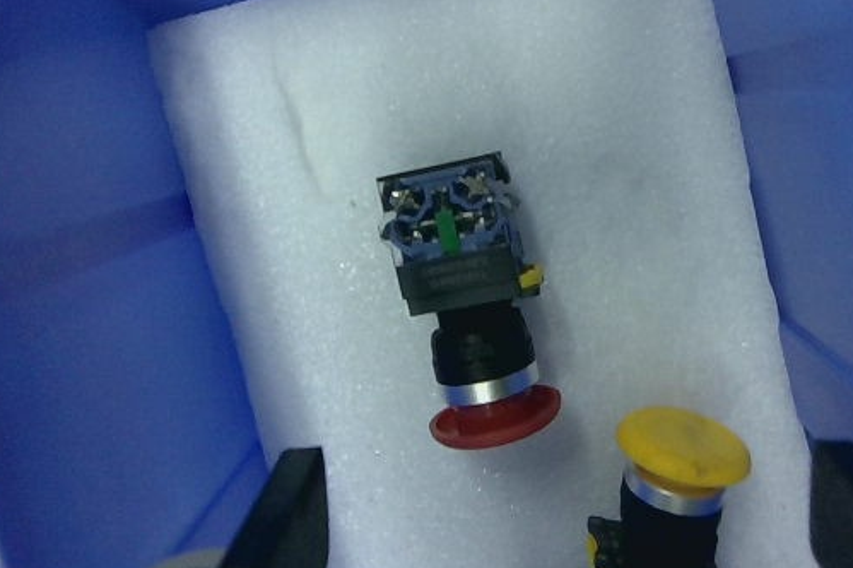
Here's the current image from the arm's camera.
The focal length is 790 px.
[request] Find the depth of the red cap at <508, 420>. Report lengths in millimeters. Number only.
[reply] 217
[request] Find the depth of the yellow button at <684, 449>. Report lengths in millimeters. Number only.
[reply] 224
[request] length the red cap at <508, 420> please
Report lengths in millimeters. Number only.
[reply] 36
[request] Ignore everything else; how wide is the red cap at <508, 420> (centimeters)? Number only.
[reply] 1.1
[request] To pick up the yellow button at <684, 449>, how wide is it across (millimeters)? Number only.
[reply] 37
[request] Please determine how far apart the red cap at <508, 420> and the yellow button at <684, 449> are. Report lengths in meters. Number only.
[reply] 0.051
